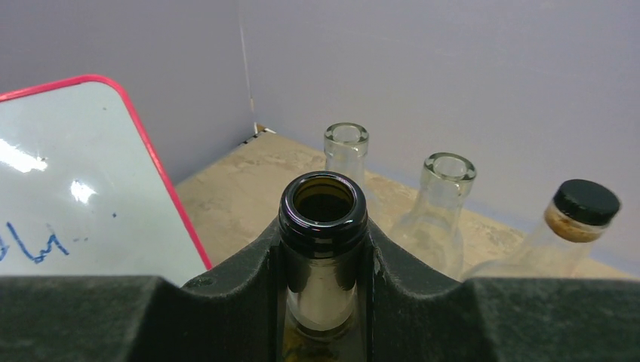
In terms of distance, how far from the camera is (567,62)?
364 mm

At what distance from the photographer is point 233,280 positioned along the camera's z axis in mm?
74

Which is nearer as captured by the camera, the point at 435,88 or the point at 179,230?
the point at 179,230

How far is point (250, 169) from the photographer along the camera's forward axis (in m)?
0.615

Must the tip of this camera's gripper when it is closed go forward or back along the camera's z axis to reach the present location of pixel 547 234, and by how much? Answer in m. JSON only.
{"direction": "forward", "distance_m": 0.045}

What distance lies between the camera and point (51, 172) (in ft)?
0.857

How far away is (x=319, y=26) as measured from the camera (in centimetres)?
52.5

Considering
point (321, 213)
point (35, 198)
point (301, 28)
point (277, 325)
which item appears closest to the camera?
point (277, 325)

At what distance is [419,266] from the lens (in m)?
0.086

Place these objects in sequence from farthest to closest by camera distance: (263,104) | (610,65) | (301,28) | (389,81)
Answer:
(263,104) → (301,28) → (389,81) → (610,65)

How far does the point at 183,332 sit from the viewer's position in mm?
41

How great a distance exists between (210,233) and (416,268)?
453 millimetres

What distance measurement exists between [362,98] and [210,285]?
1.685 feet

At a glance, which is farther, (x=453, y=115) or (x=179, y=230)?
(x=453, y=115)

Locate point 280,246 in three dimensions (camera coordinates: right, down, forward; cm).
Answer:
(-1.5, 2.0, 10.7)

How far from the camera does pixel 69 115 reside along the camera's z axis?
0.270 metres

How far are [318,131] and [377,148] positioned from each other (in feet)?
0.427

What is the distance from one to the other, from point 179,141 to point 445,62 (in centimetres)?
47.5

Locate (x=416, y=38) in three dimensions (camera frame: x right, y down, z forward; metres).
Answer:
(0.124, -0.202, 0.446)

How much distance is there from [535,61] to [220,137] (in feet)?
1.851

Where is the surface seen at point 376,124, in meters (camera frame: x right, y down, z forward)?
(0.086, -0.106, 0.557)

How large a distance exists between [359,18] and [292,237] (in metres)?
0.464

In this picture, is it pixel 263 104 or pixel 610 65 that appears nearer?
pixel 610 65

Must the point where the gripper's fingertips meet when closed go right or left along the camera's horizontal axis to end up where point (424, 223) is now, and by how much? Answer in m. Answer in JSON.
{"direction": "right", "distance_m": 0.066}

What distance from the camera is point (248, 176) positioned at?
598 millimetres

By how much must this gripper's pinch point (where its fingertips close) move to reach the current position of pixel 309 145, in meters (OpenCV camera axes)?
(-0.034, -0.099, 0.532)

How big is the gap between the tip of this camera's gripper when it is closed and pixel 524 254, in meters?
0.152
